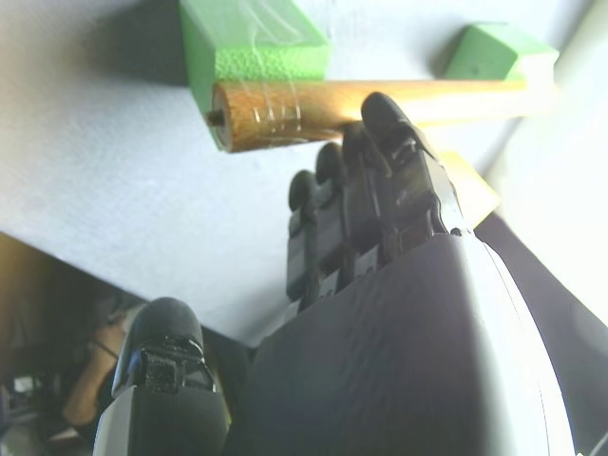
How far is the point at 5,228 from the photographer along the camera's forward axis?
210 millimetres

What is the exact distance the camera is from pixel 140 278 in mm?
329

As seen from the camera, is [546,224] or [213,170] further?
[546,224]

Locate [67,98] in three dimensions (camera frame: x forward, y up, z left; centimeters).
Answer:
(17.2, 8.1, 14.4)

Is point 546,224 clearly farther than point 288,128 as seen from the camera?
Yes

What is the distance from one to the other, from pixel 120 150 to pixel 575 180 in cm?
56.0

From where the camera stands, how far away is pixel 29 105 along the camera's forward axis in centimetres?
16.5

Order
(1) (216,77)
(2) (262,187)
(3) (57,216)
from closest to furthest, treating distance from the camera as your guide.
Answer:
(1) (216,77) < (3) (57,216) < (2) (262,187)

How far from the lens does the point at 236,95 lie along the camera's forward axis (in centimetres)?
12.2

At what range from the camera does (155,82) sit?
187mm

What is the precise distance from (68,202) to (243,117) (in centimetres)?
17.9

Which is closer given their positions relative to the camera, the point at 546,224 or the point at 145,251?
the point at 145,251

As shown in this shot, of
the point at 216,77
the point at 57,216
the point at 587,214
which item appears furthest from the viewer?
the point at 587,214

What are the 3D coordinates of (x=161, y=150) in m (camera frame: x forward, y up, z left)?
(0.225, 0.066, 0.117)

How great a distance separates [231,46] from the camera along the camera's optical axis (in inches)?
4.86

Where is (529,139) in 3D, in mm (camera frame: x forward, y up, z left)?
(493, 164, -323)

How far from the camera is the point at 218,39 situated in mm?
124

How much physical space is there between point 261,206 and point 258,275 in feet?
0.509

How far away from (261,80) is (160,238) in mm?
218

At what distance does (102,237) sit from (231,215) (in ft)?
0.362

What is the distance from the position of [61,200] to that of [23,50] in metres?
0.101

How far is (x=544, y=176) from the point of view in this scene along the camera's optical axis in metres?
0.494

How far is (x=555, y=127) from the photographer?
451mm
